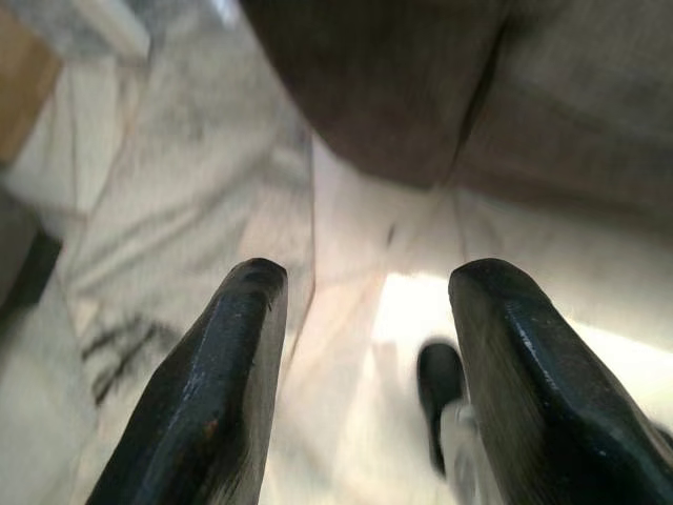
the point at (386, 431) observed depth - 630 millimetres.
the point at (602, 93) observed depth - 300 millimetres.
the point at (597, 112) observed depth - 310 millimetres.
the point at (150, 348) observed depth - 703 millimetres.
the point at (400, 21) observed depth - 274 millimetres.
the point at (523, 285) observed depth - 81 millimetres.
